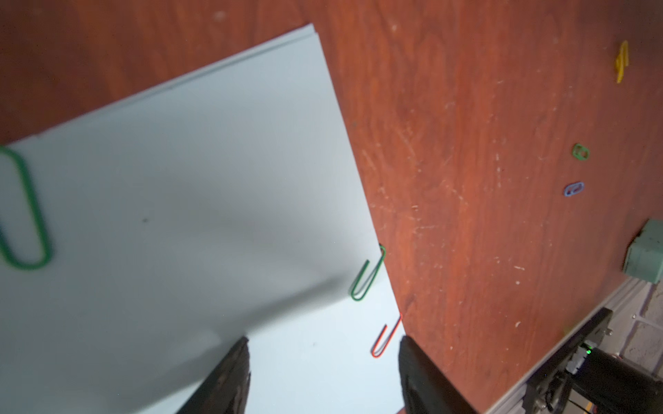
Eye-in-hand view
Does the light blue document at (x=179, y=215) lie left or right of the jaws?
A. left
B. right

A

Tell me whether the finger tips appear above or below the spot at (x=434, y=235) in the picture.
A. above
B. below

B

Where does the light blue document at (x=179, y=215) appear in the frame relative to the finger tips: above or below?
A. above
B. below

A

